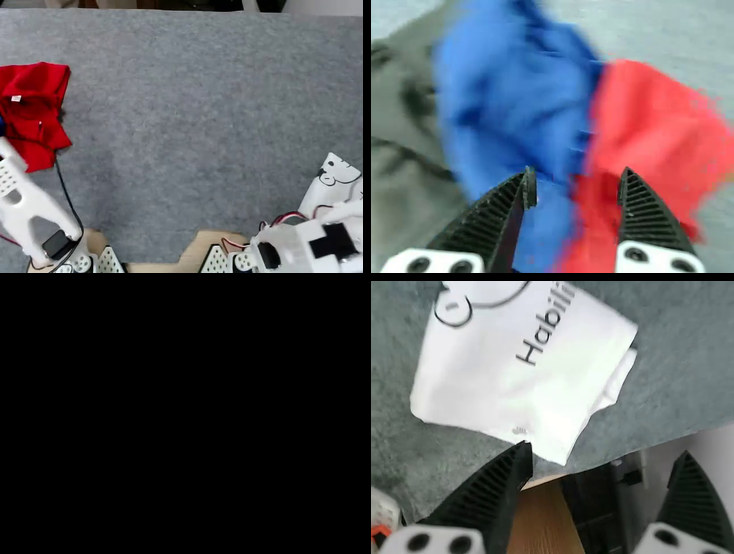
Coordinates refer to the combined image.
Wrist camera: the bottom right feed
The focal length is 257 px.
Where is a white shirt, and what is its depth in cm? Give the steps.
Pixel: (513, 366)
Endpoints: (426, 329), (619, 390)
Span in the image = √((619 − 426)² + (390 − 329)²) = 202 px
Physical span ≈ 17.7 cm
Depth = focal length × physical span ÷ span in the image = 257 × 17.7 ÷ 202 = 22.5 cm
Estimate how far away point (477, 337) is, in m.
0.206
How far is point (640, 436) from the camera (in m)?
0.296
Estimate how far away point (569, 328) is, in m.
0.219
